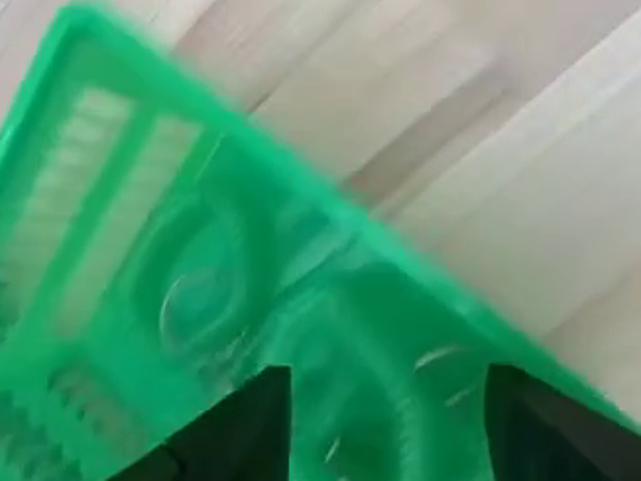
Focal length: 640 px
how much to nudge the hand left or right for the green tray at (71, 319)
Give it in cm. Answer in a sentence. Lining my fingers up with the green tray at (71, 319) takes a sideways move of 8.2 cm left.
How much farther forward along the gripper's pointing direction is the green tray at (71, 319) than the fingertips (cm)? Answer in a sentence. The approach-axis offset between the TCP and the green tray at (71, 319) is 7.9 cm.
